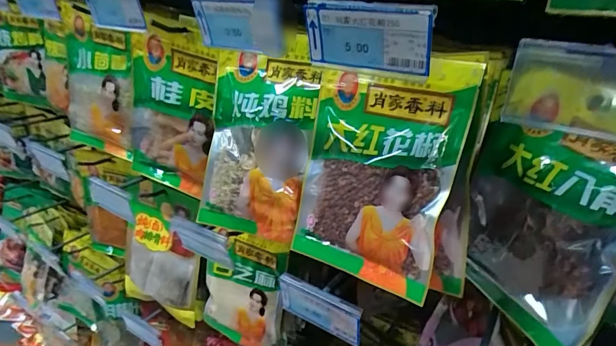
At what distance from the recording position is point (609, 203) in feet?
0.828

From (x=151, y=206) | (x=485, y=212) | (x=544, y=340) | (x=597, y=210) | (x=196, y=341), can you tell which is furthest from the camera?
(x=196, y=341)

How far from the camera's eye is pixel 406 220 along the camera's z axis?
292mm

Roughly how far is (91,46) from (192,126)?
7.75 inches

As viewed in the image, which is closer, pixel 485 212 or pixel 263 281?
pixel 485 212

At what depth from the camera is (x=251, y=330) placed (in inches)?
20.36

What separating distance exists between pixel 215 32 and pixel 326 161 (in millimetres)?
138

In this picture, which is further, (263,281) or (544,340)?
(263,281)

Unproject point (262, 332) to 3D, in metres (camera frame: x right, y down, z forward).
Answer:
(-0.059, 0.206, 0.511)

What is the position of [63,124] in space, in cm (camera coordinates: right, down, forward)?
(-49.4, -9.9, 80.2)

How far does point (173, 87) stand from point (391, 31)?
308 millimetres

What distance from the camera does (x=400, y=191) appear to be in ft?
0.959

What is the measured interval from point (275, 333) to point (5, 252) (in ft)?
2.823

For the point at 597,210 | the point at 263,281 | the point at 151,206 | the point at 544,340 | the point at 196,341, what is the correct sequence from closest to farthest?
1. the point at 597,210
2. the point at 544,340
3. the point at 263,281
4. the point at 151,206
5. the point at 196,341

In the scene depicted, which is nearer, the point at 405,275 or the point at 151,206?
the point at 405,275

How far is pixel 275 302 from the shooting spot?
49.9cm

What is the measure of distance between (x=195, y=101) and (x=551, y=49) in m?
0.358

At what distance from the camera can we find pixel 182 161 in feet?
1.594

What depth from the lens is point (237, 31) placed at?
0.307 m

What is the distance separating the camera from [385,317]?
68.1 cm

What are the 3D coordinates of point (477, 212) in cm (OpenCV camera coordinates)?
(15.2, 3.6, 35.6)

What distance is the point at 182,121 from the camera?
0.468m

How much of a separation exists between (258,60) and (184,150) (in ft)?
0.585
